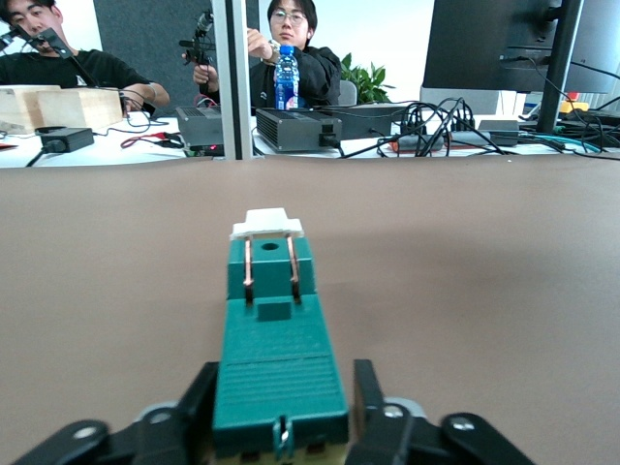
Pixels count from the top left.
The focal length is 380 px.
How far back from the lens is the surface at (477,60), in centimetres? 82.3 centimetres
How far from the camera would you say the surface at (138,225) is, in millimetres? 333 millimetres
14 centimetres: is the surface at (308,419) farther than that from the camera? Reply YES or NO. NO
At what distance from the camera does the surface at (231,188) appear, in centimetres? 43.5 centimetres
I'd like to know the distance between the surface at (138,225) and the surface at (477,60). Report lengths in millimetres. 808 millimetres
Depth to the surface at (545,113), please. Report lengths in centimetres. 85.2 centimetres
